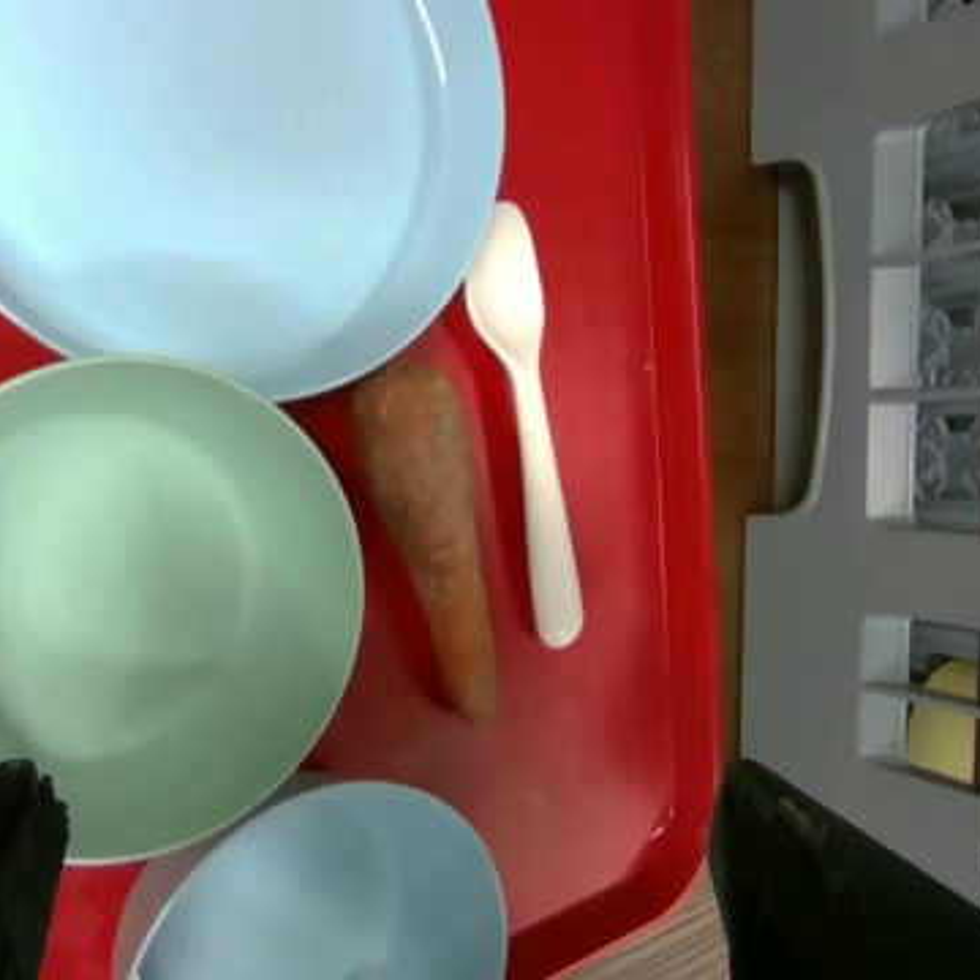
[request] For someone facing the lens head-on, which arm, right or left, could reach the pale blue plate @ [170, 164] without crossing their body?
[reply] right
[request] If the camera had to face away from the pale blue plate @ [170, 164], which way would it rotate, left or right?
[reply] right
